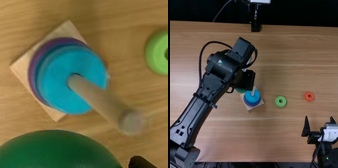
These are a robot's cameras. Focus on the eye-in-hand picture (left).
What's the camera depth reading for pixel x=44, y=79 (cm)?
22.2 centimetres
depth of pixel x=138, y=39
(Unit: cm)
32.5 centimetres
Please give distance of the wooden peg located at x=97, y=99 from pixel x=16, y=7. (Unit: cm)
17.0 centimetres
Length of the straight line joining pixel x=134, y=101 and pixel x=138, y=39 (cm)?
8.0 centimetres
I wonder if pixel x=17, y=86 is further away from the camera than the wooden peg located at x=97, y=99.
Yes
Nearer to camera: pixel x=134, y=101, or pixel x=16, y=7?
Pixel x=16, y=7
